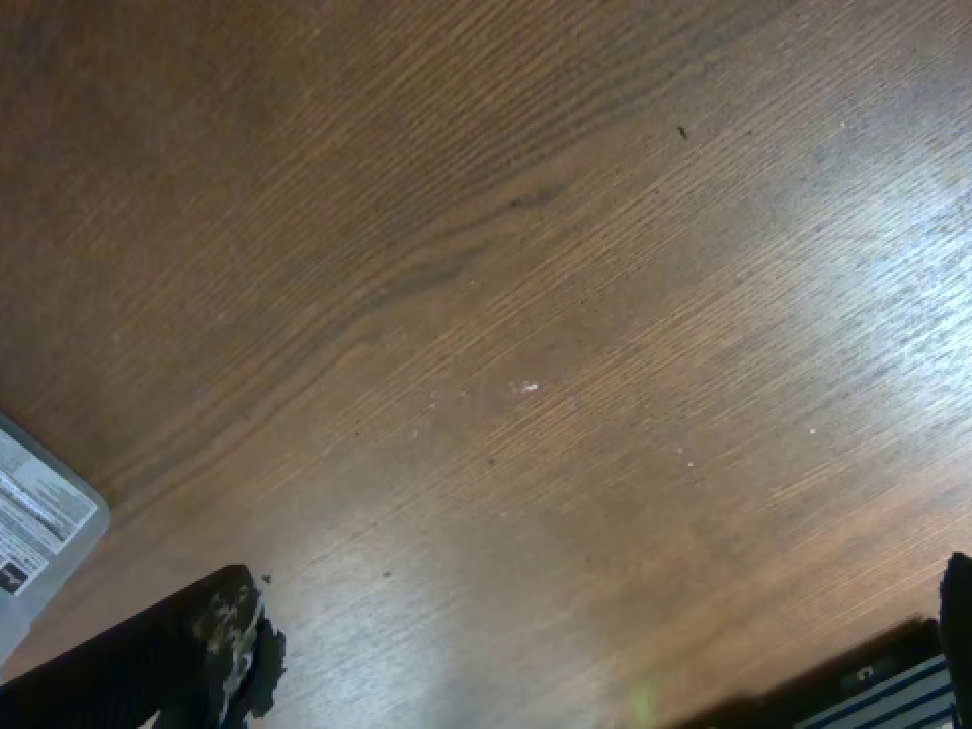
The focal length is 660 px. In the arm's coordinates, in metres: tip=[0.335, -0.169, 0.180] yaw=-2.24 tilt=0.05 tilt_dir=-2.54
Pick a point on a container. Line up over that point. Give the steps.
Container: pixel (21, 515)
Going straight down, the gripper lands at: (557, 249)
Gap right in the image ≈ -0.220 m
Gap up in the image ≈ -0.099 m
Image right, in the arm's axes = (cos(yaw), sin(yaw)) = (cos(-2.24), sin(-2.24)) = (-0.620, -0.784)
Image up, in the arm's axes = (-sin(yaw), cos(yaw)) = (0.784, -0.620)
Move = gap right × image right + gap up × image up = -0.220 × (-0.620, -0.784) + (-0.099) × (0.784, -0.620) = (0.059, 0.234) m
New position = tip + move = (0.335, -0.169) + (0.059, 0.234) = (0.394, 0.065) m
Distance to move = √(0.059² + 0.234²) = 0.241 m
Lined up before the move (within 0.02 m)? 0.241 ≥ 0.02, so no
